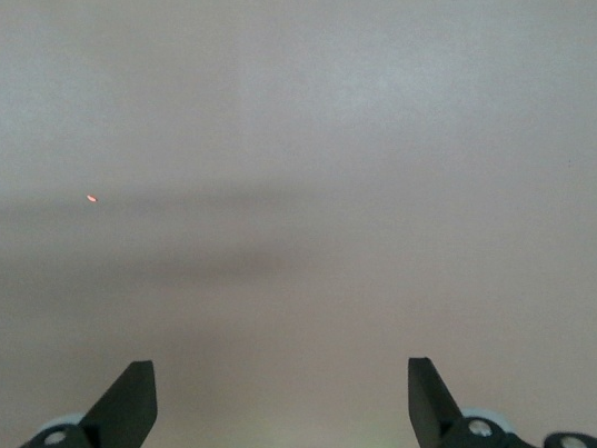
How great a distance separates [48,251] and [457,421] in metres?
0.70

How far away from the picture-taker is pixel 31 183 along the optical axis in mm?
649

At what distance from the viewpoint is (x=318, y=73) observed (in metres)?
0.59

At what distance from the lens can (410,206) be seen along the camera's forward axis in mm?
627

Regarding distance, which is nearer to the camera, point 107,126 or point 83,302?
point 107,126

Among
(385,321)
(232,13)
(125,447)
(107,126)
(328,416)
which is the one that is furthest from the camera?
(328,416)

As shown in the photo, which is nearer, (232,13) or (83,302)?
(232,13)

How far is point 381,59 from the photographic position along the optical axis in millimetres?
581

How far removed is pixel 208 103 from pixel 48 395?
1.820ft

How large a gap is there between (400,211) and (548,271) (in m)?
0.25

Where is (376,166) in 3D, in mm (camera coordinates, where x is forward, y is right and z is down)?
(616, 113, -84)

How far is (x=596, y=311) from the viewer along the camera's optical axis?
65.0 centimetres

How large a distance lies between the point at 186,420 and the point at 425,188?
1.782 feet

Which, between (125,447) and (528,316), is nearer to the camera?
(125,447)

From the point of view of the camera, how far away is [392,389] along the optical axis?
69.8 centimetres

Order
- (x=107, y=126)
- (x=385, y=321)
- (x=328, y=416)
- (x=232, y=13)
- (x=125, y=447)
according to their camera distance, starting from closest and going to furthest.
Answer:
1. (x=125, y=447)
2. (x=232, y=13)
3. (x=107, y=126)
4. (x=385, y=321)
5. (x=328, y=416)

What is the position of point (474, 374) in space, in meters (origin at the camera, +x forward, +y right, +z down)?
(0.685, 0.281, 0.240)

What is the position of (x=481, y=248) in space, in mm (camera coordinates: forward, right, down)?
(637, 275, 36)

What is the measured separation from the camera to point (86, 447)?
0.353 ft

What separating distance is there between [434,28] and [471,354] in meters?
0.49

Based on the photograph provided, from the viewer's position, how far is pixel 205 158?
2.057ft

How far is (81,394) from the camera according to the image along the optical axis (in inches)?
28.77

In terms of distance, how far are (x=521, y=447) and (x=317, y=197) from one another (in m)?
0.54
